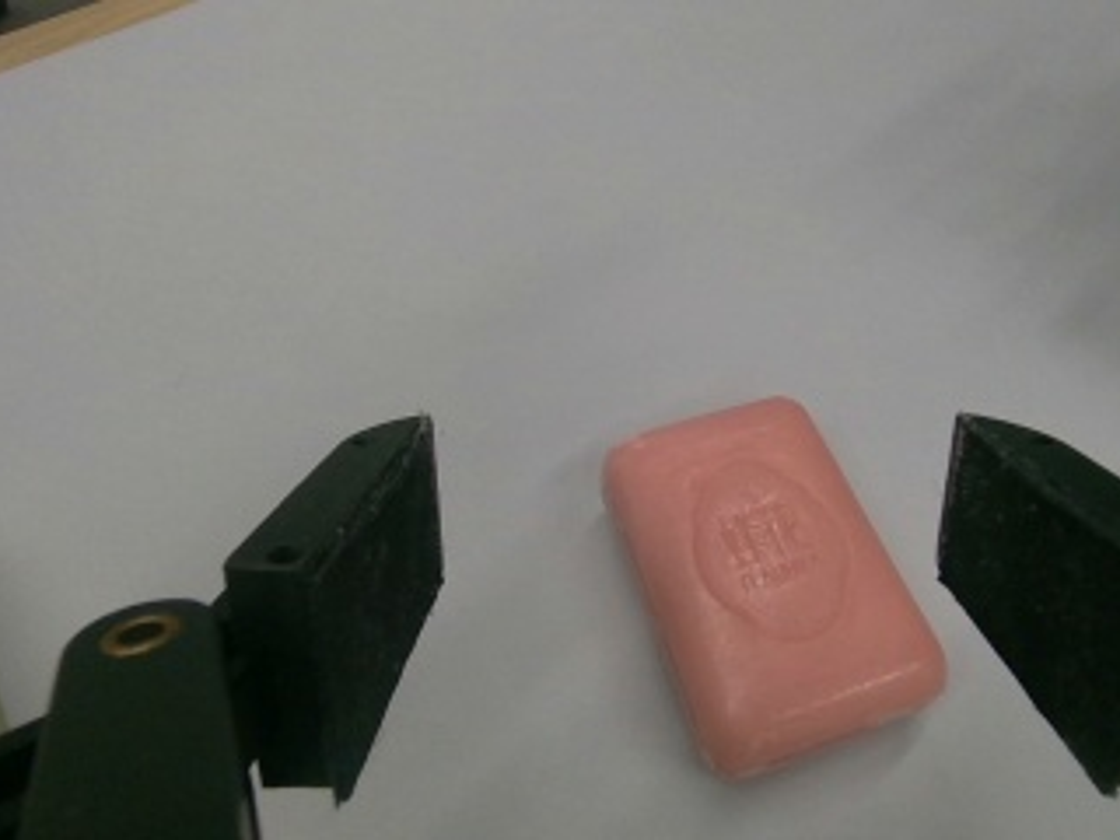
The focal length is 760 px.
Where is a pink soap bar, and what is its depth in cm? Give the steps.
Pixel: (796, 635)
Opposite edges: (712, 415), (836, 739)
Size in pixels = √((836 - 712)² + (739 - 415)²) = 347 px
Physical size ≈ 7.4 cm
Distance from the camera = focal length × physical size / size in pixels = 760 × 7.4 / 347 = 16.2 cm
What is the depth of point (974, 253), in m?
0.25
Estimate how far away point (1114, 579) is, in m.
0.07
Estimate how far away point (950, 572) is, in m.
0.10
